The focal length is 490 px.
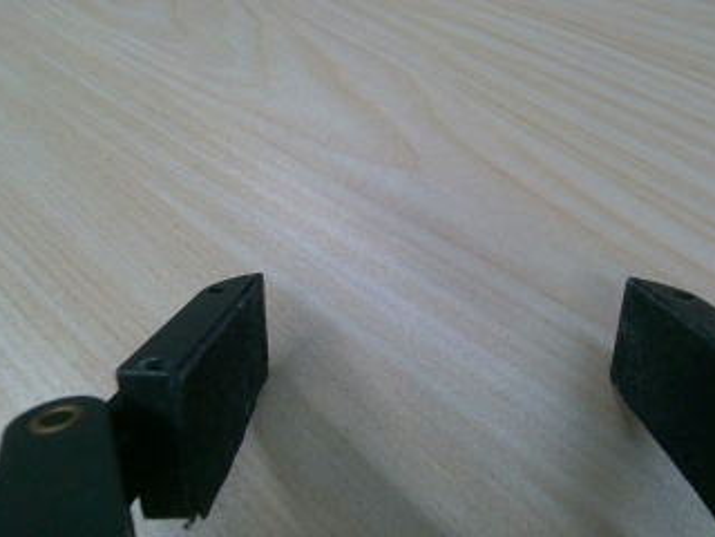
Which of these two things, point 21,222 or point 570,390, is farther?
point 21,222

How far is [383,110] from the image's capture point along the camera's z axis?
5.69 inches

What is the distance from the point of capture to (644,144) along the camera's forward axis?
0.133 meters

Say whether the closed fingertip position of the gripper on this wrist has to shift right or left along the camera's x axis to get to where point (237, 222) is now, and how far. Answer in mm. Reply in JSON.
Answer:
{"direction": "left", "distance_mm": 48}

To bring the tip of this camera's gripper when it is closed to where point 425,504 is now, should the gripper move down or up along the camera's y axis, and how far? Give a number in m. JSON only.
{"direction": "down", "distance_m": 0.039}

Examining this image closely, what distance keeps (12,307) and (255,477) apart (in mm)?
73

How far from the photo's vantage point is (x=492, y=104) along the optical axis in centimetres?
14.4

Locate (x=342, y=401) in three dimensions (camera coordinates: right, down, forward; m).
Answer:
(-0.003, 0.028, 0.104)

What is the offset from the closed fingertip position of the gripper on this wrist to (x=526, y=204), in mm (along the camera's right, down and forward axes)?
(28, -23, 14)

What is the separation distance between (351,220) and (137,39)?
0.346ft

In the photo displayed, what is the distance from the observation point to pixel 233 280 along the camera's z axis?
3.35 inches

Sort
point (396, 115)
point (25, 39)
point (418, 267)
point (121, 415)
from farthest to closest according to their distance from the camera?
point (25, 39)
point (396, 115)
point (418, 267)
point (121, 415)

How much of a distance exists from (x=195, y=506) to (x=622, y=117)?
0.146 m

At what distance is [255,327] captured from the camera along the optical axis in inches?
3.33

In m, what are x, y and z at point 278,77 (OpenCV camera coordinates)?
(-0.025, -0.060, 0.154)

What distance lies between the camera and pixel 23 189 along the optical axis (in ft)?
0.456

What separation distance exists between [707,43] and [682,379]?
14.0 centimetres

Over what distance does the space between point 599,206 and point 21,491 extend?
0.419 feet

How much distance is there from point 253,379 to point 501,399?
52 mm

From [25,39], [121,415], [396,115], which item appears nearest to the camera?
[121,415]

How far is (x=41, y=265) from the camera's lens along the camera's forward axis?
0.414 feet

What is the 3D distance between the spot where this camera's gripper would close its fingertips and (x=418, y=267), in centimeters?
1.0

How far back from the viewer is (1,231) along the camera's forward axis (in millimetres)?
132

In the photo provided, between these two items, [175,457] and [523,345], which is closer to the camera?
[175,457]

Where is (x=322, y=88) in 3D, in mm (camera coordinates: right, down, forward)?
(-10, -55, 150)

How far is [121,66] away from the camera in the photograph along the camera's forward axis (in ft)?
0.530

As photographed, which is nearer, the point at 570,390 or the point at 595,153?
the point at 570,390
